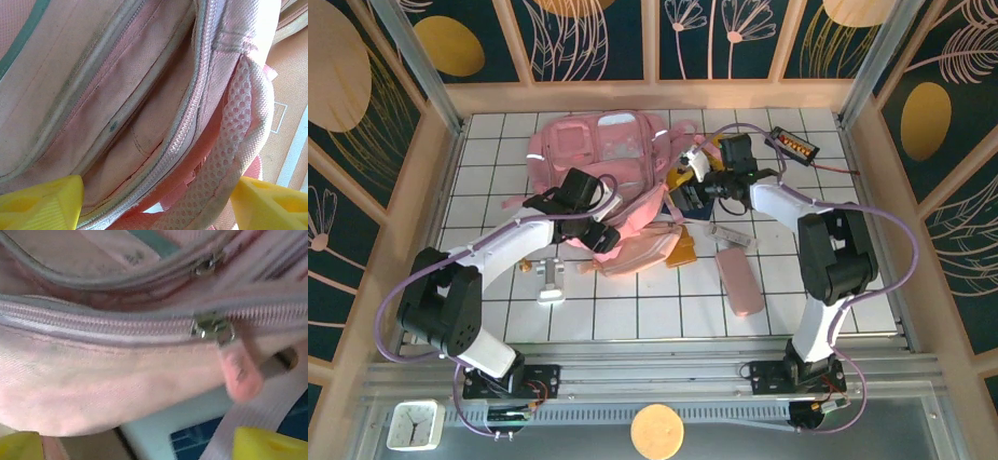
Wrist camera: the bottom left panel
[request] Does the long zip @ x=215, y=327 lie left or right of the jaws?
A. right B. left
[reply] A
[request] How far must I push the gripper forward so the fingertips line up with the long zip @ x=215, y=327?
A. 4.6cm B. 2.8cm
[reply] A
